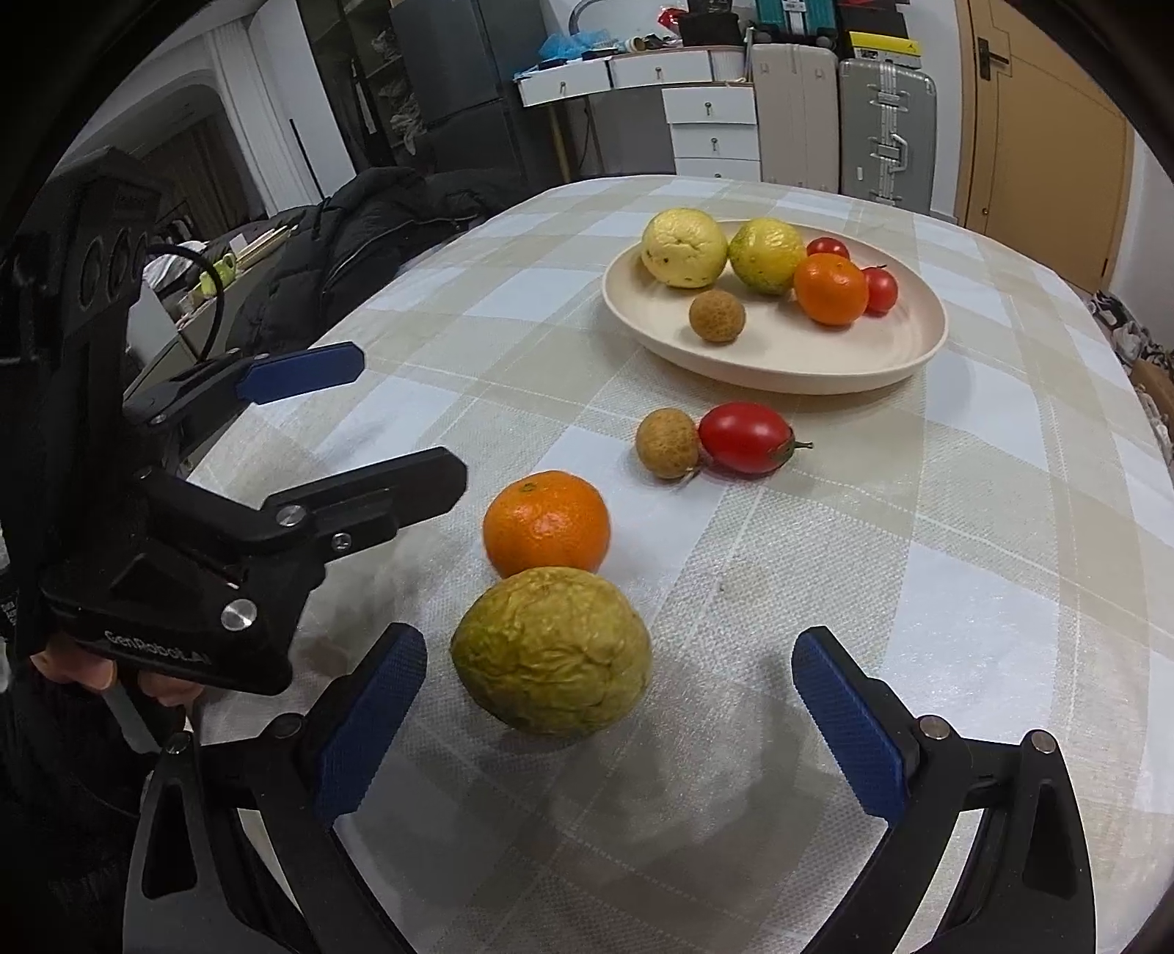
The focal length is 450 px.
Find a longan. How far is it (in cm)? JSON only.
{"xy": [666, 443], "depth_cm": 16.2}
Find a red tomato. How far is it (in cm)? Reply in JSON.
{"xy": [745, 437], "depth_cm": 15.8}
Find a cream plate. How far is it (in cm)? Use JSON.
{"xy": [844, 360], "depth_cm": 20.3}
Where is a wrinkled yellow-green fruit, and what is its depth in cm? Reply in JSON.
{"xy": [552, 650], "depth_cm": 9.6}
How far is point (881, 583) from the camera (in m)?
0.135
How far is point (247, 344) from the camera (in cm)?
62.6
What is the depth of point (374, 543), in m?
0.103
